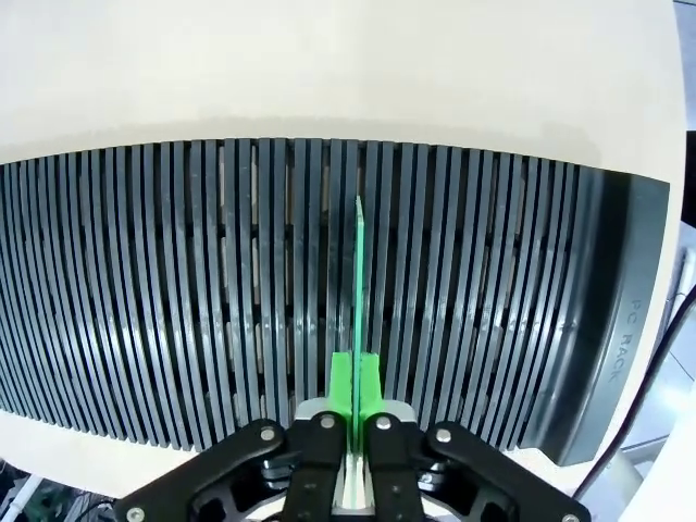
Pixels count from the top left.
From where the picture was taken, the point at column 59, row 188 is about 0.164 metres away.
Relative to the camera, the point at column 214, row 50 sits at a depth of 0.168 metres.
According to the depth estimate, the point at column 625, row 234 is 0.158 metres from the camera.
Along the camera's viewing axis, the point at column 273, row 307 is 0.187 metres out.
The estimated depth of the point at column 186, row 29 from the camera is 0.163 metres.
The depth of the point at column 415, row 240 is 0.178 metres.
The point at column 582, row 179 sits 0.171 metres from the camera.
